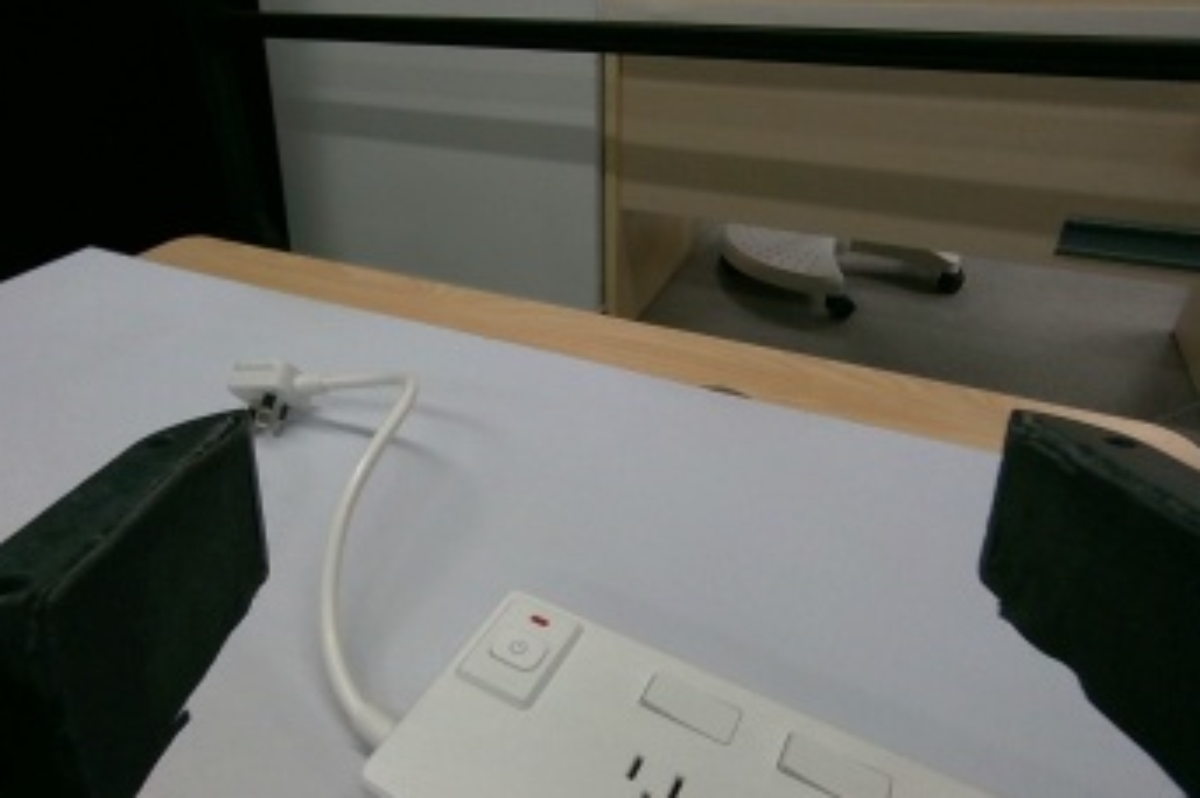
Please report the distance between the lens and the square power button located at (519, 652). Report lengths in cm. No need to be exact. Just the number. 25
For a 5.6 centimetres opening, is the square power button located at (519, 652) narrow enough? Yes
